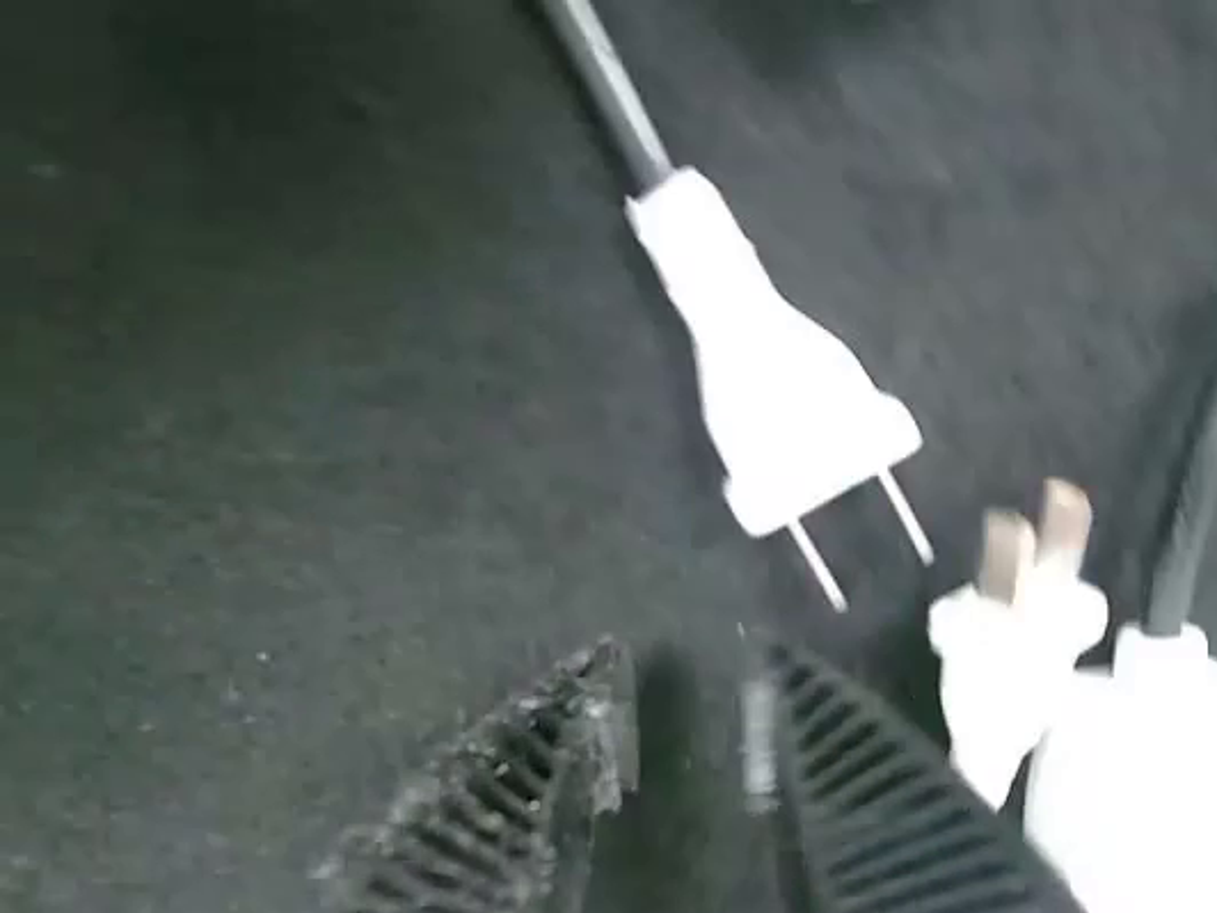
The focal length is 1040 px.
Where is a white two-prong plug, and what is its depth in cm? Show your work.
Position in the image: (801, 424)
Edges: (712, 439), (833, 334)
Apparent span = √((833 − 712)² + (439 − 334)²) = 160 px
Actual span ≈ 1.9 cm
Depth = focal length × actual span / apparent span = 1040 × 1.9 / 160 = 12.3 cm
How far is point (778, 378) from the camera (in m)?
0.121
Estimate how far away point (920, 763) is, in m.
0.104
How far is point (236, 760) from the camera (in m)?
0.135
